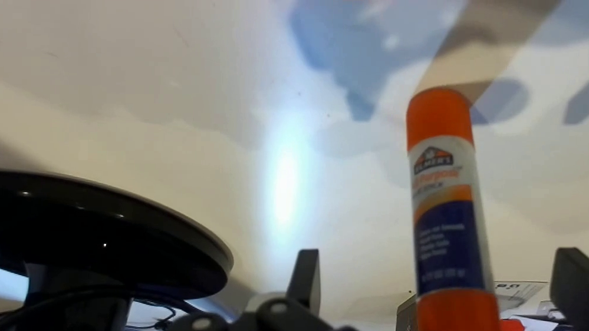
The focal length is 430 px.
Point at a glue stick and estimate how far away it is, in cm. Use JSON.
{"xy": [458, 307], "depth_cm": 13.8}
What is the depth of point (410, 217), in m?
0.278
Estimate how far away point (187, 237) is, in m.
0.278
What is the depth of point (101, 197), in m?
0.246
